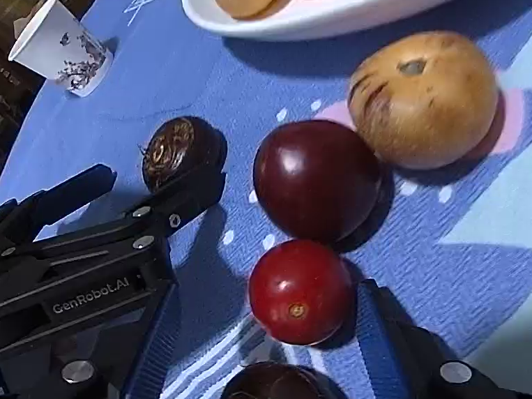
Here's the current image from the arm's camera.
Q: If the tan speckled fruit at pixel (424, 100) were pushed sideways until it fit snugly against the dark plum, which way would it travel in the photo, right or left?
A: Left
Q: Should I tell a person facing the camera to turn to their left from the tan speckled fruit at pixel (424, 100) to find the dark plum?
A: No
